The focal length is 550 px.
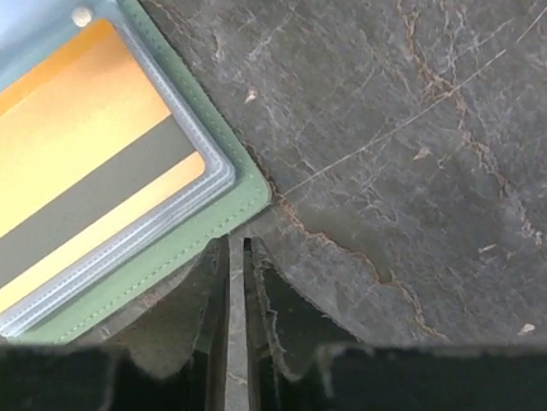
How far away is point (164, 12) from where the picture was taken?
16.5 cm

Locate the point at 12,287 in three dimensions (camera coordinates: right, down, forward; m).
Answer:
(-0.082, 0.026, 0.167)

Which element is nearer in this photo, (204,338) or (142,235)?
(204,338)

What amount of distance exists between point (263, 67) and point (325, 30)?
0.072 ft

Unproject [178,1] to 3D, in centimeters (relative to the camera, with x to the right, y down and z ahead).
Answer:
(-2.9, -6.3, 16.4)

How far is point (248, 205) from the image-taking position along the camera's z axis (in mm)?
179

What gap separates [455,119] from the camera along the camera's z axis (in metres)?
0.176

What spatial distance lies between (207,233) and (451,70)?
93mm

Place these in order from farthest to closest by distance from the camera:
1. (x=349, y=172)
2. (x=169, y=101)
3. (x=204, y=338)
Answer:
(x=349, y=172)
(x=169, y=101)
(x=204, y=338)

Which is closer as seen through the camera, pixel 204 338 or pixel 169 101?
pixel 204 338

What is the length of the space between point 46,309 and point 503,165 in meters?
0.155

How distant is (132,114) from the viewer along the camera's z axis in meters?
0.158

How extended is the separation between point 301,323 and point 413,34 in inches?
4.51

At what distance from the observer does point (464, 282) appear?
189 mm

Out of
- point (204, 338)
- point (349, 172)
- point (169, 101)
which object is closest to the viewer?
point (204, 338)

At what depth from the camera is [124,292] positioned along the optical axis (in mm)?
184

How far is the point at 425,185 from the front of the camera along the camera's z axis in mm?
180

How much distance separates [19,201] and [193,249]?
0.187 ft

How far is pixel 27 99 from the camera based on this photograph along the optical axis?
6.24 inches

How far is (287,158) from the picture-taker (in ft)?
0.580

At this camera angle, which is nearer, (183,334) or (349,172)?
(183,334)

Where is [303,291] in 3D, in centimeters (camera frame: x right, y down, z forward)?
(1.0, 2.9, 18.7)
